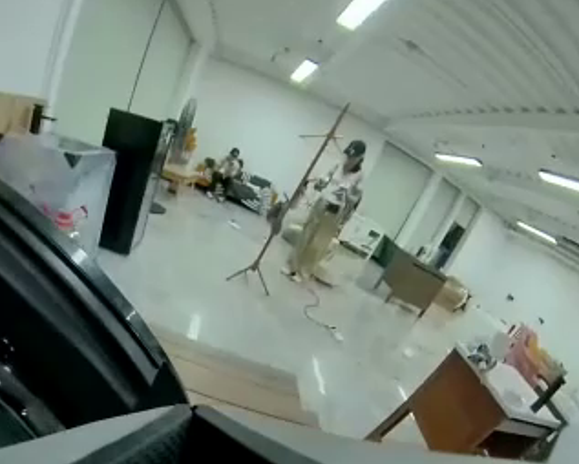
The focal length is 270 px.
The estimated depth of the spot at (262, 282) from the camera is 2.56 m.
Looking through the camera, the spot at (433, 174) is about 6.36 m away.
The camera's distance to the spot at (391, 201) comes out to 6.43 m.
In this photo, of the spot at (397, 271) and the spot at (17, 41), the one closer to the camera is the spot at (17, 41).
The range from the camera to the spot at (371, 106) is 5.42 m.
Along the camera's viewing axis, the spot at (59, 212) is 0.85 m out.
Going straight from the spot at (59, 212) to the spot at (371, 106) covers 5.70 m.
Measured point to point, the spot at (397, 271) and the spot at (262, 282) are 2.56 m apart.
